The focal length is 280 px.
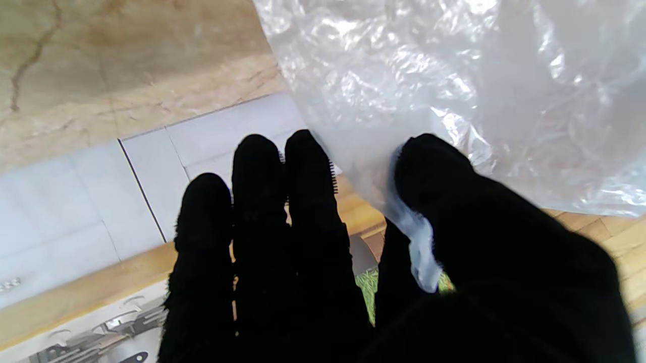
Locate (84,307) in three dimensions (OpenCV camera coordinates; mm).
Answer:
(-260, 138, 297)

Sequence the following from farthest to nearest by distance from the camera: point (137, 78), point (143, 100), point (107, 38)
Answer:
1. point (143, 100)
2. point (137, 78)
3. point (107, 38)

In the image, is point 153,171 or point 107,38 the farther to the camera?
point 153,171

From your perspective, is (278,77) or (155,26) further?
(278,77)

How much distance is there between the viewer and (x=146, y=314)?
312 millimetres

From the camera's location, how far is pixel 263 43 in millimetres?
225

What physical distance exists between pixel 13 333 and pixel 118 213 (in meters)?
0.153

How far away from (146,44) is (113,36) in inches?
0.74

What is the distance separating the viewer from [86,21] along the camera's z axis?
0.145 m

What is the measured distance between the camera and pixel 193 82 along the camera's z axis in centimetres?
24.2

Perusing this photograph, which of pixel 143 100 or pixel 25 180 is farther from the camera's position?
pixel 25 180

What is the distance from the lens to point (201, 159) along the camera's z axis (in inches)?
13.00

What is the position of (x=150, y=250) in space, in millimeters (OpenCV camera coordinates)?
(-200, 82, 319)

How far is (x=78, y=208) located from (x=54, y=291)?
91mm

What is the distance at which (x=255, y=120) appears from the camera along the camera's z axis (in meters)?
0.343

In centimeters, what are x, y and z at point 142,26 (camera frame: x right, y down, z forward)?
(-10.7, -9.2, 16.2)

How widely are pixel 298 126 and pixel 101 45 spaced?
21.7 cm

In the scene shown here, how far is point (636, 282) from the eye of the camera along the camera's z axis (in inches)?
14.50

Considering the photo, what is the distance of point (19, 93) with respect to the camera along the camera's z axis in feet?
0.578

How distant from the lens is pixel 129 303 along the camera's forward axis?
30.9 centimetres

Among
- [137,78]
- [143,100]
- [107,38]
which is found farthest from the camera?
[143,100]

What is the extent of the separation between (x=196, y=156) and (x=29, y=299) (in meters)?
0.227

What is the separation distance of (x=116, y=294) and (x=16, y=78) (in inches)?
9.51
